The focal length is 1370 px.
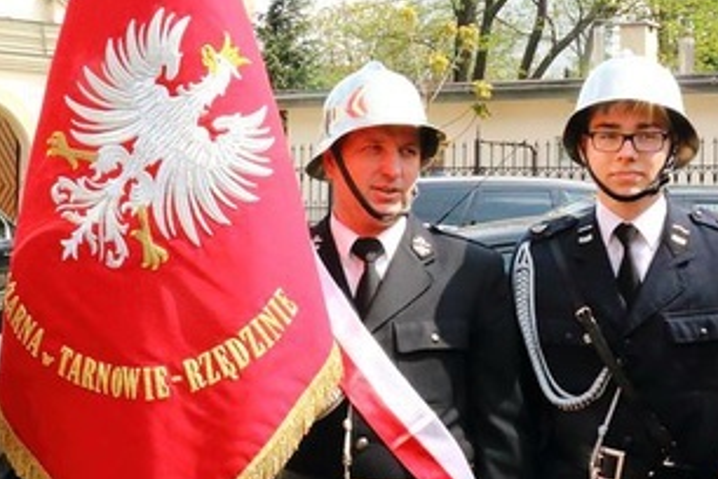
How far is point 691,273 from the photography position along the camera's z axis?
3.34 metres

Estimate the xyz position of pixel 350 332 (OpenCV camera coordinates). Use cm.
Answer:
(-2, 22, 331)

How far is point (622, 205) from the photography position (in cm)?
338

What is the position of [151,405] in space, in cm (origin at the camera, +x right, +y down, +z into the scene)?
(-50, 40, 332)

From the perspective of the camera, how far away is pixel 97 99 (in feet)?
11.5

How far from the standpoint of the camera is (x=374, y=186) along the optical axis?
3342 mm

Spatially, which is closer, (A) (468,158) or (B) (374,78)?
(B) (374,78)

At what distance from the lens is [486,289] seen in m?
3.35

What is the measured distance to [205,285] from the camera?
3.35 metres

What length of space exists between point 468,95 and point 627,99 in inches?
1008

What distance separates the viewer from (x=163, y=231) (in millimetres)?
3379

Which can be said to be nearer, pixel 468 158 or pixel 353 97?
pixel 353 97

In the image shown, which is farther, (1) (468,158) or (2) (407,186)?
(1) (468,158)

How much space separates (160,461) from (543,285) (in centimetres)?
102

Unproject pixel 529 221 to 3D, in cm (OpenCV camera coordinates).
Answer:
(90, -10, 728)

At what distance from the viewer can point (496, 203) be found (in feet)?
31.7

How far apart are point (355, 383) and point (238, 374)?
0.29 meters

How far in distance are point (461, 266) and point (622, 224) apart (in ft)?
1.36

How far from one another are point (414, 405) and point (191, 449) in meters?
0.56

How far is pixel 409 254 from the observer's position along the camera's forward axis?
3372 mm

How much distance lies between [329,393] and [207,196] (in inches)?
22.6
